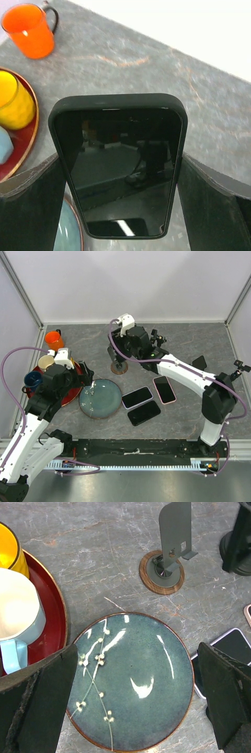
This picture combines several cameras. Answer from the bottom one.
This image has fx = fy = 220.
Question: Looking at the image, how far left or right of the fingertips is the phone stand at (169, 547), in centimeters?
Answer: Right: 4.9cm

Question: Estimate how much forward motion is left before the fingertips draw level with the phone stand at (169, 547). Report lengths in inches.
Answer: 8.8in

